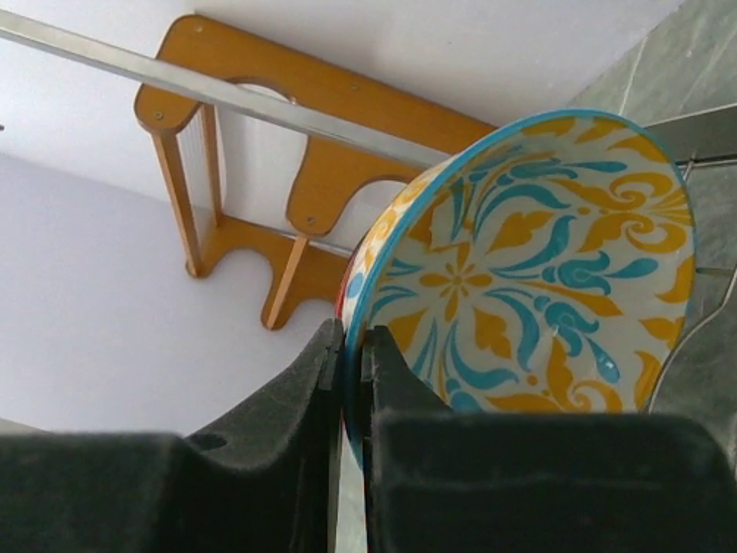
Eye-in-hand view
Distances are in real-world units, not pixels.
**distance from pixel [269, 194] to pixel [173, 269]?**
Measured point to point, pixel [269, 194] and pixel [173, 269] are 217 millimetres apart.

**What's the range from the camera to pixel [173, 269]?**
The range from the camera to pixel [173, 269] is 904 millimetres.

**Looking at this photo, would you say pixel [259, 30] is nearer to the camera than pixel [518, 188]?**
no

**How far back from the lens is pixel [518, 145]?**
The photo places pixel [518, 145] at a depth of 161 millimetres.

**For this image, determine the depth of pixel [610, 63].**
Pixel [610, 63] appears at a camera distance of 384 millimetres.

